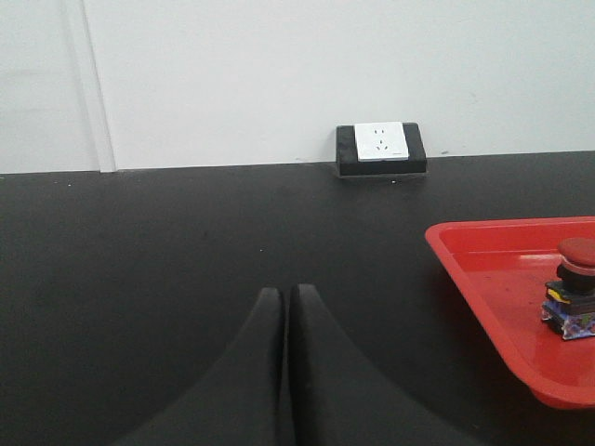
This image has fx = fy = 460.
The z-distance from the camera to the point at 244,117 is 84.1 cm.
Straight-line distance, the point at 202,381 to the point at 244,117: 79.2 cm.
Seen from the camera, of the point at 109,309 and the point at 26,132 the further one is the point at 26,132.
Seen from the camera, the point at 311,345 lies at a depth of 8.7 cm.
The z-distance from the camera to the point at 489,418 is 30.5 cm.
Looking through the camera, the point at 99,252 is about 56.1 cm away.
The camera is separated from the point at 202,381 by 7.4 cm.
